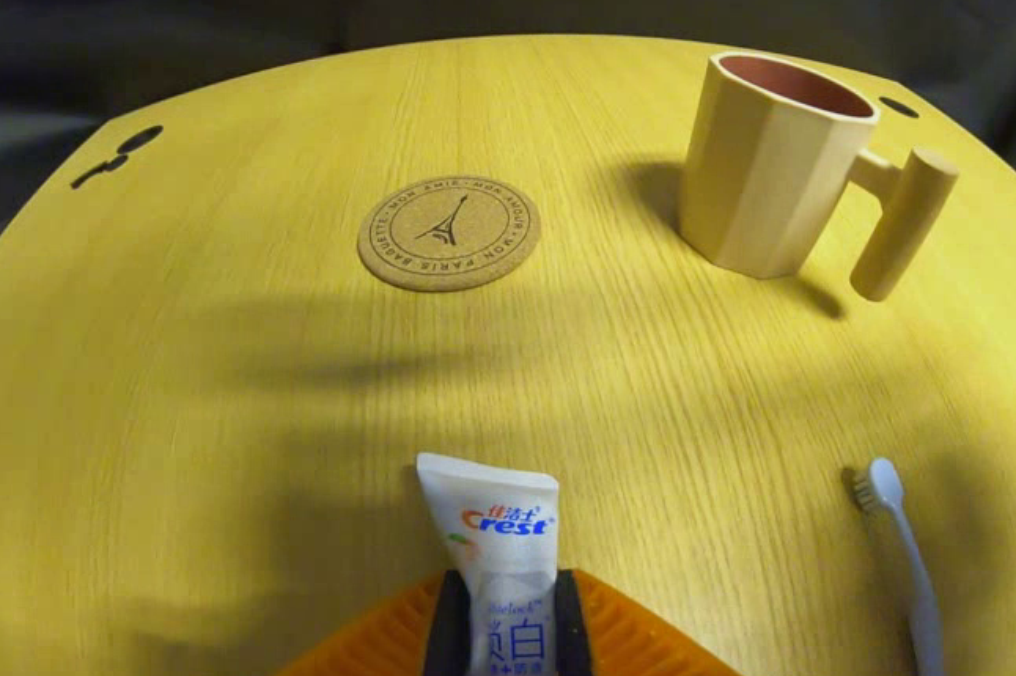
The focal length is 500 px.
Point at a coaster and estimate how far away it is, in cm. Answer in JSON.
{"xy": [449, 233], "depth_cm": 23.2}
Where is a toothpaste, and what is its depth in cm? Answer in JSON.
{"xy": [491, 503], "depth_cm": 13.0}
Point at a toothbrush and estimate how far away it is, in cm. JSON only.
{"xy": [875, 484], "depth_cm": 14.7}
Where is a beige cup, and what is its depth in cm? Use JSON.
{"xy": [777, 154], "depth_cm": 15.7}
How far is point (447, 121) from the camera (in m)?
0.304
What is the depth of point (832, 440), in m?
0.167
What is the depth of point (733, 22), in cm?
39.3
